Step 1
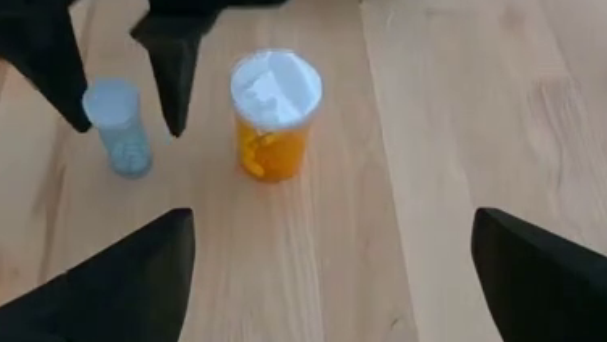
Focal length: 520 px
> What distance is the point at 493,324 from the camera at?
I'd say 275 mm.
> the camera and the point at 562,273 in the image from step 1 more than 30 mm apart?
yes
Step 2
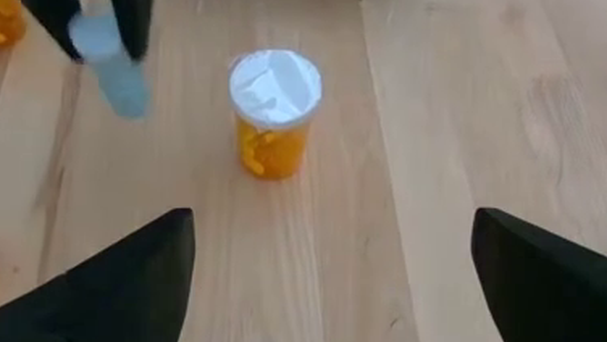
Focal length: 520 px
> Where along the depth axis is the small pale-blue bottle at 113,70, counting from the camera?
240 mm from the camera.
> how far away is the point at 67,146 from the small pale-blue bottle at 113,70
That's roughly 81 mm.
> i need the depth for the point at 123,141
It's 302 mm away.
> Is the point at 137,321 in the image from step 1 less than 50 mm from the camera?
no
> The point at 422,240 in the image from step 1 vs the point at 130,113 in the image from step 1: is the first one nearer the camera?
no
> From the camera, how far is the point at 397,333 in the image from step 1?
That's 268 mm.
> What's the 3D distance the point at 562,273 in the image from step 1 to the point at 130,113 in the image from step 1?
About 208 mm, straight-line.
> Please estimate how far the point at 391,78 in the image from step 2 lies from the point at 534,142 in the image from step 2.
Straight line: 98 mm.
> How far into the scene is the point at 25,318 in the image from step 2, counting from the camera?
Close to 61 mm.
